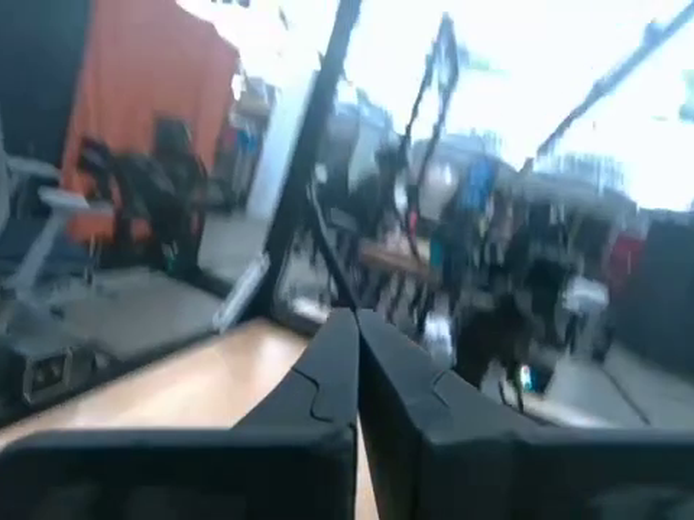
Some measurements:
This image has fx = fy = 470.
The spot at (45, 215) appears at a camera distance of 5.9 feet.
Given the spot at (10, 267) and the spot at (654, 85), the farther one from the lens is the spot at (654, 85).
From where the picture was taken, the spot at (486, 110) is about 10.4 feet away.
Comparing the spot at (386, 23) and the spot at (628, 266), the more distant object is the spot at (628, 266).
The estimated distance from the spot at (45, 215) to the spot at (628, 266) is 12.4 feet.
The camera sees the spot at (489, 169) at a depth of 9.7 feet.
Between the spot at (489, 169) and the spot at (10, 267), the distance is 8.4 feet.
